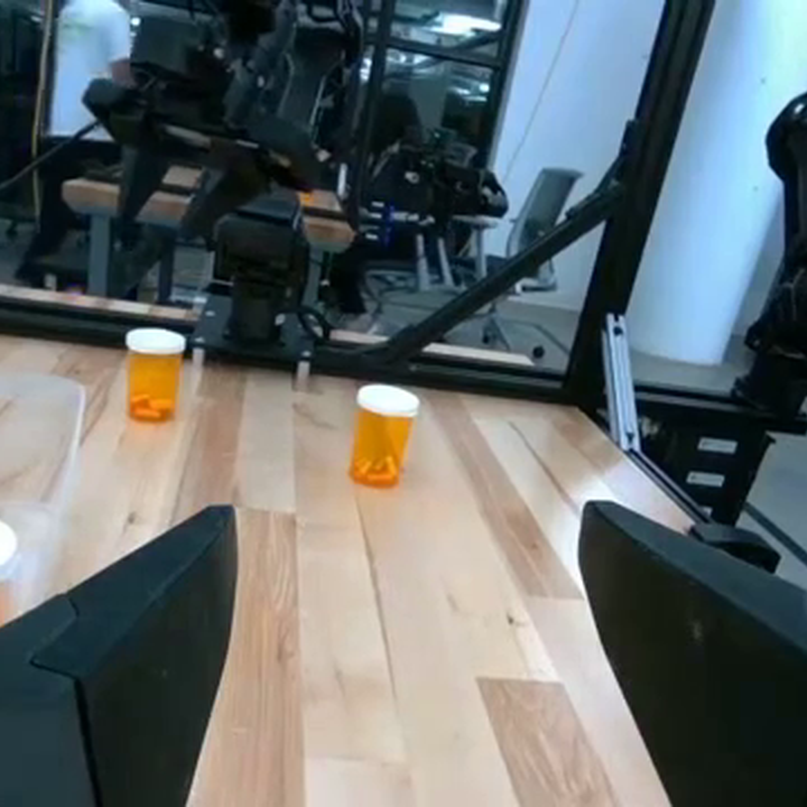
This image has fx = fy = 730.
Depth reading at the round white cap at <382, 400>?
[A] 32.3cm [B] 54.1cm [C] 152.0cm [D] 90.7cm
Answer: [B]
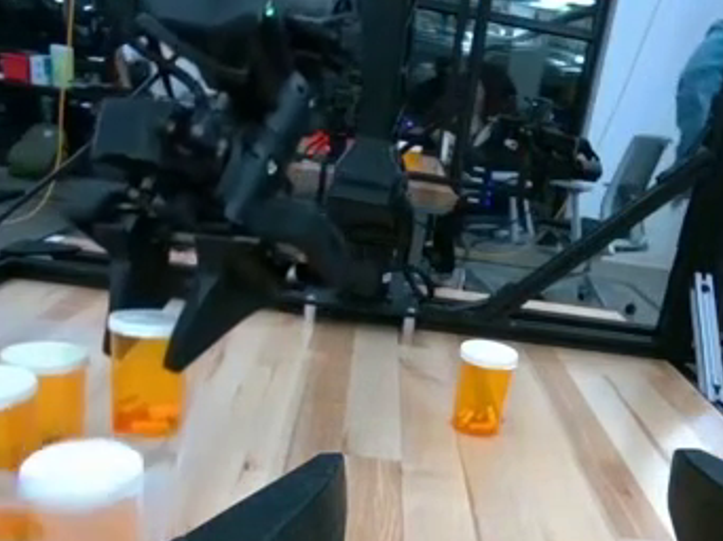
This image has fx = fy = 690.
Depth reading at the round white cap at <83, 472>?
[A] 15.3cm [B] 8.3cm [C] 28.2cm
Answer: [C]
